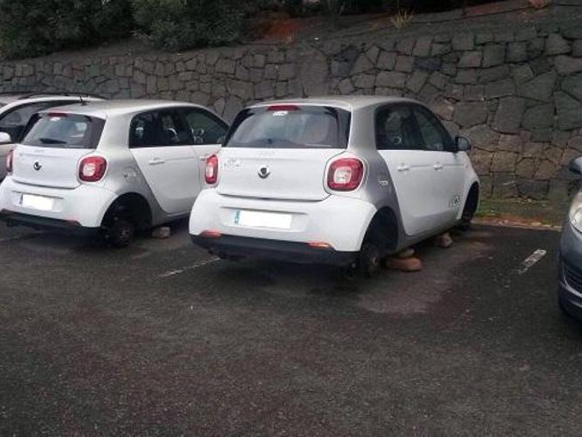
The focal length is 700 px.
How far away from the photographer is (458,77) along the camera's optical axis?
1033cm

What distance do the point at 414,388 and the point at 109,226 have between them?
4022 mm

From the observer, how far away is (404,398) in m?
3.82

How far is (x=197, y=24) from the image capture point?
13.5 m

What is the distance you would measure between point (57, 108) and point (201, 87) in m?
5.60

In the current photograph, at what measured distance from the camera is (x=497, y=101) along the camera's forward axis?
10046 mm

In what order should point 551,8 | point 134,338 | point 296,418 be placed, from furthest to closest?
point 551,8
point 134,338
point 296,418

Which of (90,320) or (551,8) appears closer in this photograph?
(90,320)

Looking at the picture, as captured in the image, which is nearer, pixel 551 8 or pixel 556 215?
pixel 556 215

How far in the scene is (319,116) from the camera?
223 inches

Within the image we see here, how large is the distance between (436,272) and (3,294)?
3.67 m

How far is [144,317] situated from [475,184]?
409cm

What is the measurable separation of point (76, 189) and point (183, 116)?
172cm

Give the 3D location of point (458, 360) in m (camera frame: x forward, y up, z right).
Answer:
(4.34, -0.87, 1.03)

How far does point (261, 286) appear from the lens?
591 cm

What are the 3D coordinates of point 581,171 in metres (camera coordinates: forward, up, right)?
(5.39, 0.35, 2.20)

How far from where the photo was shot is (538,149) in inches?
384

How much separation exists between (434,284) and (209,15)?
940 cm

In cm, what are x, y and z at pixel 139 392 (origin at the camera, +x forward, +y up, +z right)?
(387, -96, -84)

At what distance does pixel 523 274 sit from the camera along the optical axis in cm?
623

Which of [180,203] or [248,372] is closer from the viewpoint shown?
[248,372]

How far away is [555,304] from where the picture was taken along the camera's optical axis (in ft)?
17.6

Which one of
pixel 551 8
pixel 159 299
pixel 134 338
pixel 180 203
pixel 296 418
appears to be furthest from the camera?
pixel 551 8
